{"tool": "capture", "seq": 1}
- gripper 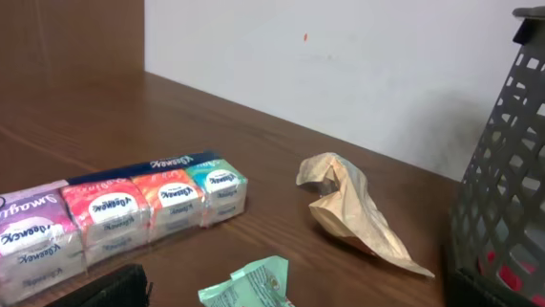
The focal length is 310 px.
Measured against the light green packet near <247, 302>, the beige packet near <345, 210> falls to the right in the image.
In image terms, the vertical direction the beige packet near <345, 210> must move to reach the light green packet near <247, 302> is down.
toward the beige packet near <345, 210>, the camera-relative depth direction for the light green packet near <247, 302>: farther
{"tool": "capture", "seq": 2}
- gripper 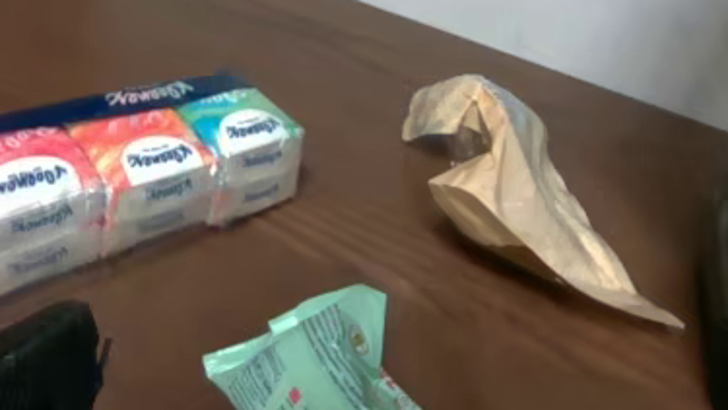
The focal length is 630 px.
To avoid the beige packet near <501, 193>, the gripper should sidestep left.
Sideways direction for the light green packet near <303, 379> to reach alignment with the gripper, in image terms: right.
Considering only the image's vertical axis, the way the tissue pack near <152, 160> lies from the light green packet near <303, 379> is up.
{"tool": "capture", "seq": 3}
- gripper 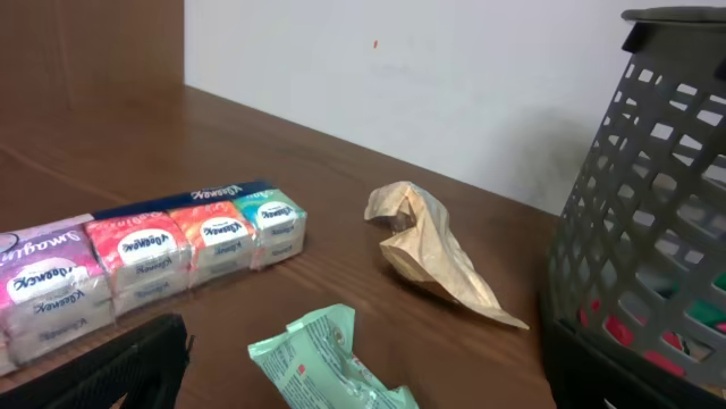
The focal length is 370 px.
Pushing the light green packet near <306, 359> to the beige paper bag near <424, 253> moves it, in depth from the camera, farther
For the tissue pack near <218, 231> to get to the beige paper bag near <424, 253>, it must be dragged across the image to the right.
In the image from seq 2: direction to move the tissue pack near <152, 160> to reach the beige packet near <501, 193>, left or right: right
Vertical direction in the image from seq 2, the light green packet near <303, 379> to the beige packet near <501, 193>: up.
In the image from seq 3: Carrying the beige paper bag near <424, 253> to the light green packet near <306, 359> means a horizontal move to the left in the frame.
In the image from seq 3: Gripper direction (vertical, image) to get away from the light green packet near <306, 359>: up.
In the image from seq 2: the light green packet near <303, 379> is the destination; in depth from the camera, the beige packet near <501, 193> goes closer
